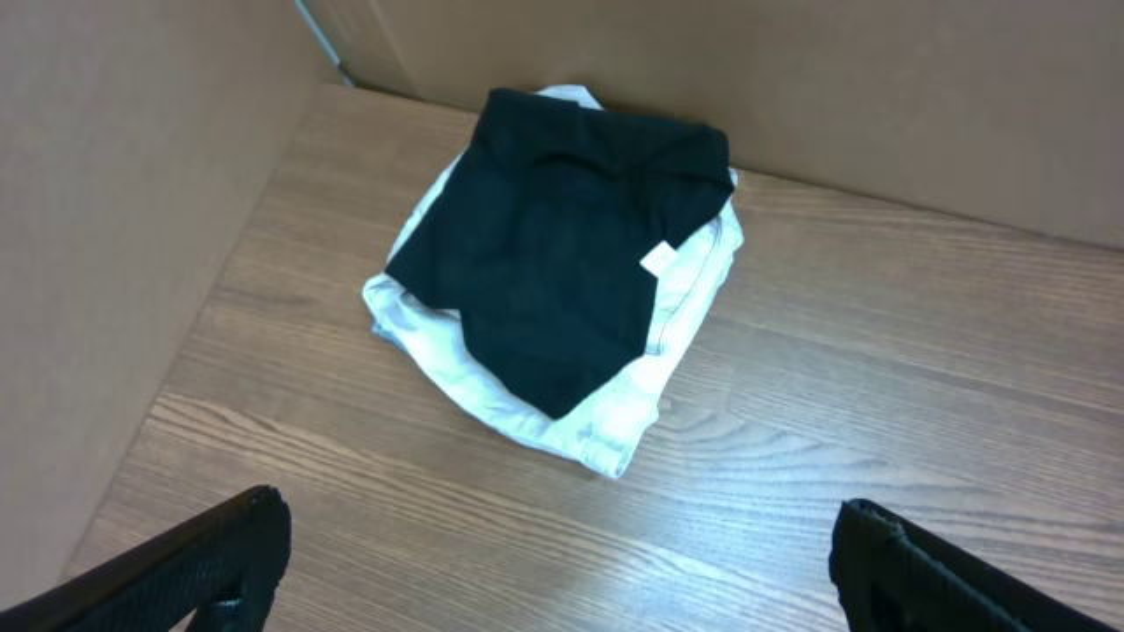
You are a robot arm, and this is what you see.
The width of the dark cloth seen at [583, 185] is 20.0 centimetres.
